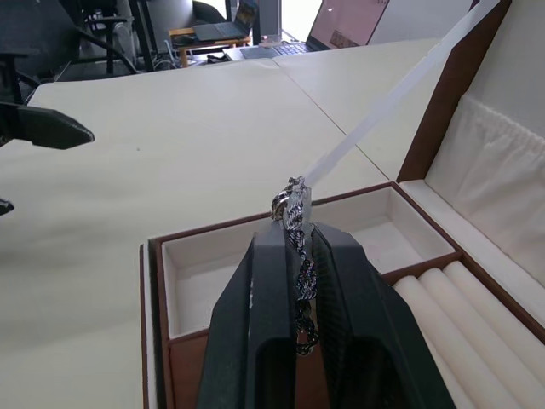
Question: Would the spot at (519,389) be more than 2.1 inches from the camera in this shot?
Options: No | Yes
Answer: Yes

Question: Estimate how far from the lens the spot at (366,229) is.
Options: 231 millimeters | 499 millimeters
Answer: 231 millimeters

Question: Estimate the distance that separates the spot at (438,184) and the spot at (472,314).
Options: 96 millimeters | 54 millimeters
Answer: 96 millimeters

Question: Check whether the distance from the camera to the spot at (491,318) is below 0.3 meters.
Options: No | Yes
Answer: Yes

